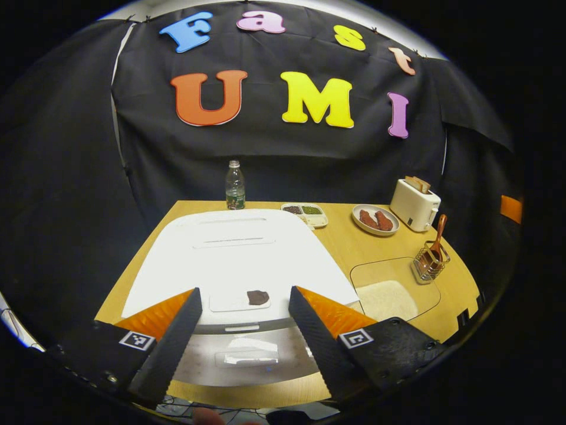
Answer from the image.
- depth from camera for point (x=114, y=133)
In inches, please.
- 19.0 in.
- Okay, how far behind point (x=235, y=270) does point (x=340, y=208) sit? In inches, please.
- 20.4 in.
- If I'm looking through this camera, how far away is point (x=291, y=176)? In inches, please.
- 31.1 in.
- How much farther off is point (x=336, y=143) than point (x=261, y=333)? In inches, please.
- 24.1 in.
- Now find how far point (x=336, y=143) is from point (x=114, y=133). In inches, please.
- 38.5 in.
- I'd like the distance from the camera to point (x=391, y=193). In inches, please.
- 33.5 in.
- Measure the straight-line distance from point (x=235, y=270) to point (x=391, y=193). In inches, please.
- 36.1 in.
